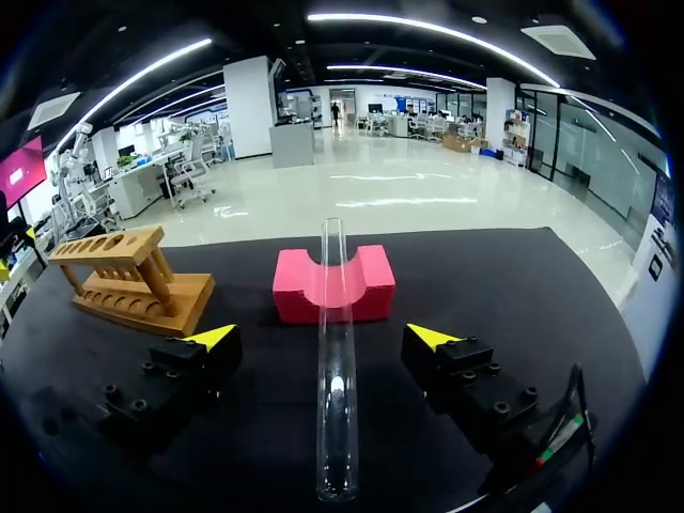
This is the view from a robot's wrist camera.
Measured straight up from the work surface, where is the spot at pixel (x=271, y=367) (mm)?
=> 0
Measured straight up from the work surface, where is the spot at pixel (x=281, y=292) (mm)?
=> 35
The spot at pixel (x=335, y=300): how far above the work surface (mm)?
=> 20
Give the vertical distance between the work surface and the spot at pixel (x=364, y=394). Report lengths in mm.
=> 0
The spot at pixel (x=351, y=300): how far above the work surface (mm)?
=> 20
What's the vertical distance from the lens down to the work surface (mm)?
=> 135
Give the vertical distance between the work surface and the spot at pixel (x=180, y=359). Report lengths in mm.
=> 72
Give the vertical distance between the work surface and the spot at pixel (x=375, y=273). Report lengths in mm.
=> 37
